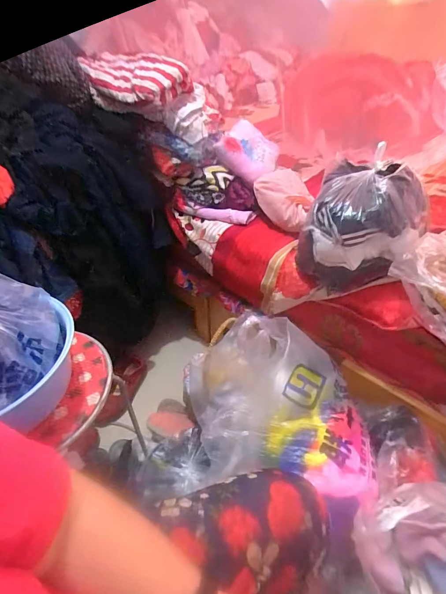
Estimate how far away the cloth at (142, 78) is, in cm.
87.1
